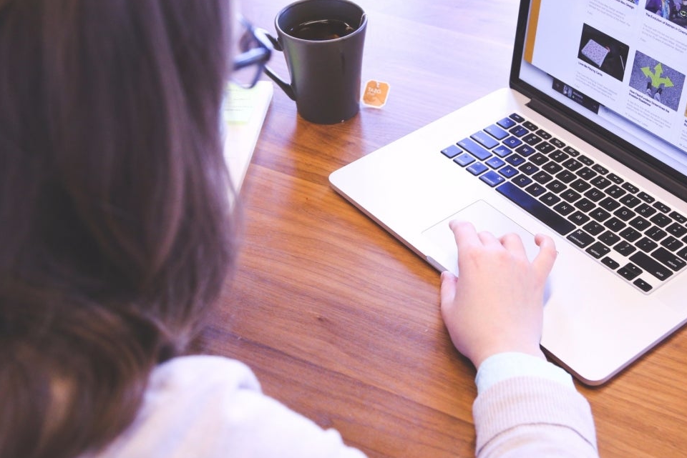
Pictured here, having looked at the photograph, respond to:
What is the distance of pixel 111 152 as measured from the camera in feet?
1.53

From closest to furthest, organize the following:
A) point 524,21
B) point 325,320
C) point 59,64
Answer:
1. point 59,64
2. point 325,320
3. point 524,21

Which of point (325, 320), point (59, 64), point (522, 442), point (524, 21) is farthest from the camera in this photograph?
point (524, 21)

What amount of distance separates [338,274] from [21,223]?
16.0 inches

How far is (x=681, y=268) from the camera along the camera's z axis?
78 centimetres

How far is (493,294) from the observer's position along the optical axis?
74 centimetres

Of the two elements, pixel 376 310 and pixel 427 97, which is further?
pixel 427 97

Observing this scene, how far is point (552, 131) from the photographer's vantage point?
3.13 ft

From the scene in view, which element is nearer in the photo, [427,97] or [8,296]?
[8,296]

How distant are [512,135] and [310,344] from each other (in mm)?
381

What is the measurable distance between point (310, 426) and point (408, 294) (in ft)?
0.94

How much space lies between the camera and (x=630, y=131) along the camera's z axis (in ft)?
2.91

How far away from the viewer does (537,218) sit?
0.86 m

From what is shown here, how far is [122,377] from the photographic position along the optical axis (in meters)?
0.49

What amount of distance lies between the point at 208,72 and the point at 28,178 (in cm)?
12

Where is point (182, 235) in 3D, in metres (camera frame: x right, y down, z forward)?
(-0.11, 0.00, 0.54)

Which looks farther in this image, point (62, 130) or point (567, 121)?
point (567, 121)

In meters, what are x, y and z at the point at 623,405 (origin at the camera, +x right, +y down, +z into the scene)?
(0.25, 0.16, 0.70)

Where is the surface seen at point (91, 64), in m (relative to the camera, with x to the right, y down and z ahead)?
(-0.14, -0.09, 0.44)

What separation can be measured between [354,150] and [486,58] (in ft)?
0.88

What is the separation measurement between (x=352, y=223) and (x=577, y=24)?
1.14 ft

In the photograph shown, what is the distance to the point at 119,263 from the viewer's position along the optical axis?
1.70 ft

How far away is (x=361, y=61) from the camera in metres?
1.01
